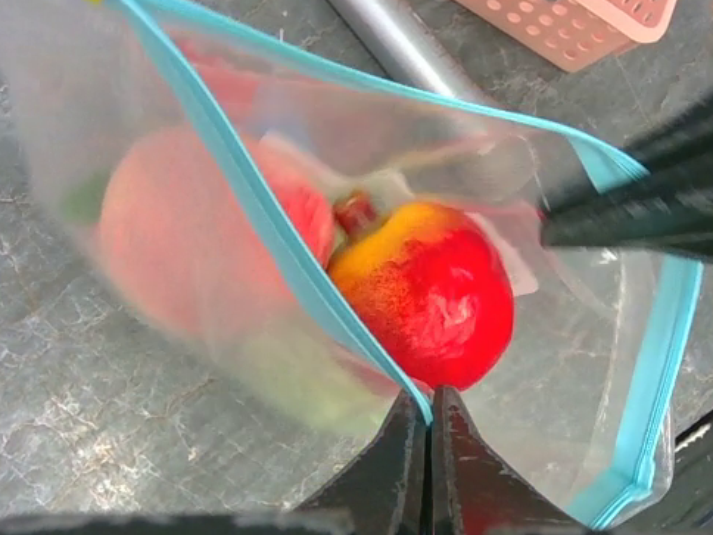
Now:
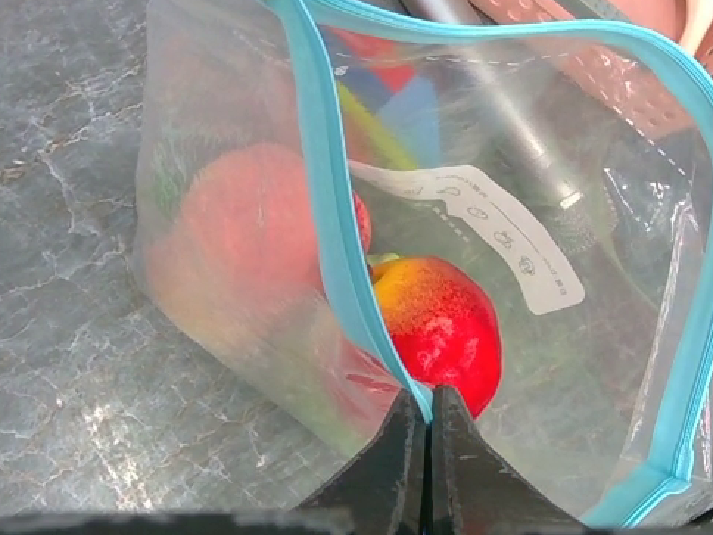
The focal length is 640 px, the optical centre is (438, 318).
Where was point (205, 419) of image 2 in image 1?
[126, 417]
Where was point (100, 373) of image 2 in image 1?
[3, 384]
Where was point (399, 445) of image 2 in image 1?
on the gripper
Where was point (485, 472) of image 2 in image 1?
on the gripper
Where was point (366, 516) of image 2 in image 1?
on the gripper
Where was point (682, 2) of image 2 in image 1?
out of view
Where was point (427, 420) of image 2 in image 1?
on the gripper
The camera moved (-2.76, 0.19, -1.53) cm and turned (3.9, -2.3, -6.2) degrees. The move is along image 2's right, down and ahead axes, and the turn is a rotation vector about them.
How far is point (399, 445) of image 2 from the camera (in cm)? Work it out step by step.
In image 1: it moves with the camera, so can't triangulate
Depth ≈ 10.8 cm
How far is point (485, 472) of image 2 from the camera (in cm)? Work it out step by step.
In image 1: it moves with the camera, so can't triangulate
Depth ≈ 9.6 cm
